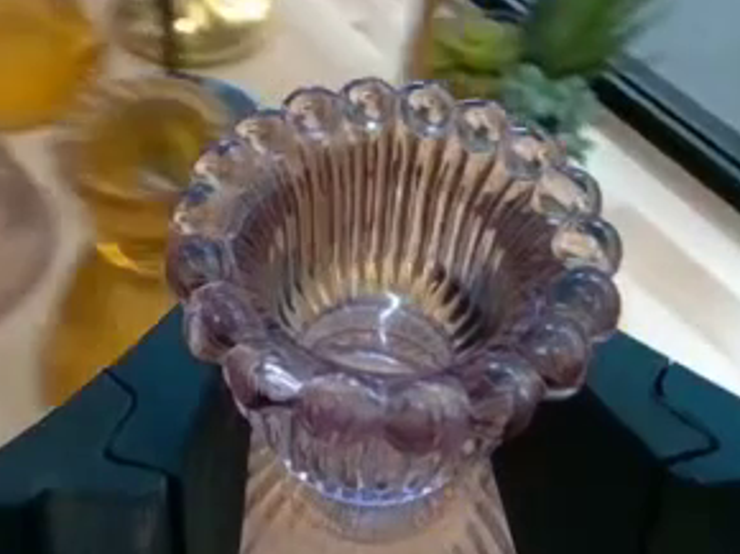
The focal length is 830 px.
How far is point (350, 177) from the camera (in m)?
0.082
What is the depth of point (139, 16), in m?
0.333
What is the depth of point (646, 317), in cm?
43.5
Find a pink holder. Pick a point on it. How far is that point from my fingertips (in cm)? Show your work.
Where the fingertips would meet: pixel (377, 306), depth: about 10.9 cm
Pink holder: pixel (384, 312), depth: about 8.9 cm
Forward = object depth - fingertip depth = 8.9 - 10.9 = -2.0 cm
Right of the fingertips: about -0.1 cm
Down from the fingertips: about -0.3 cm
Total distance = sqrt(forward^2 + right^2 + down^2) = sqrt((-2.0)^2 + (-0.1)^2 + (-0.3)^2) = 2.0 cm
